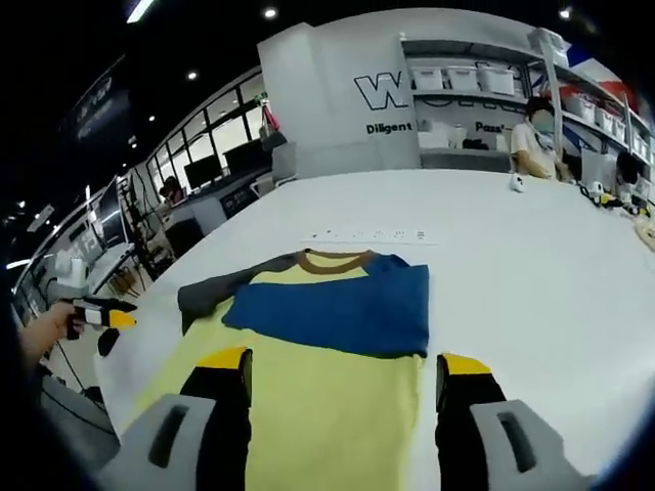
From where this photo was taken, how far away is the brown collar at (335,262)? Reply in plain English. Depth: 37.3 centimetres.
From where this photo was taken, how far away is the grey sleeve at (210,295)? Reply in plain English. Depth: 34.2 centimetres.
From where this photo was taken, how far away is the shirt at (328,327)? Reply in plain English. Depth: 25.6 centimetres.
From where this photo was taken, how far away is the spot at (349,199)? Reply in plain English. Depth: 64.7 centimetres.
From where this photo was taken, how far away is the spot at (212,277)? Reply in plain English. Depth: 40.4 centimetres.
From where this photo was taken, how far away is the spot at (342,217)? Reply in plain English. Depth: 54.3 centimetres.
